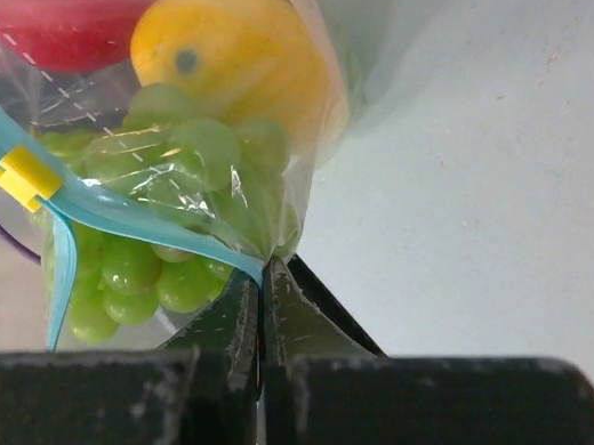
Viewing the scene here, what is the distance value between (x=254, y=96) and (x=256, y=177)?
1.04 inches

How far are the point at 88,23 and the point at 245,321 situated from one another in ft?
0.325

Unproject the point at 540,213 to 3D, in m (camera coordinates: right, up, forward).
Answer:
(0.127, 0.005, 0.265)

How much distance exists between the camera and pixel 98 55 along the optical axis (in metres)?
0.137

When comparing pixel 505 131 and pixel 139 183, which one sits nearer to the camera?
pixel 139 183

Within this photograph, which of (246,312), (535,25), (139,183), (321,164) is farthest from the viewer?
(321,164)

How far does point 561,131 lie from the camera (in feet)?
0.839

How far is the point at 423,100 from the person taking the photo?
0.290 metres

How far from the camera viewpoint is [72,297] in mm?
142

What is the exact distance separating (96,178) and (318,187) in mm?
223

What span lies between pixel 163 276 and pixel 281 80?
0.228 ft

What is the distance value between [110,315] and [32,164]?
0.058 meters

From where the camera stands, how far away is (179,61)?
13.3 cm

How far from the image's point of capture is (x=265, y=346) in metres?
0.087

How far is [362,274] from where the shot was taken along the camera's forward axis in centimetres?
32.3

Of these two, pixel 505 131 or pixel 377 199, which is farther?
pixel 377 199

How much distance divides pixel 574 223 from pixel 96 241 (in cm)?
23.1

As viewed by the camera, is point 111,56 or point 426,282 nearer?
point 111,56

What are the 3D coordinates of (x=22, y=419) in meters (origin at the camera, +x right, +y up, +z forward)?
(-0.018, -0.013, 0.032)

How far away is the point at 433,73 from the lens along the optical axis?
0.285 m

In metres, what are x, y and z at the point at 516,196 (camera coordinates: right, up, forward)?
(0.117, 0.014, 0.270)

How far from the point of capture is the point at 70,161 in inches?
4.78

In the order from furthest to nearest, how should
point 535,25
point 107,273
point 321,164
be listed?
point 321,164 > point 535,25 > point 107,273
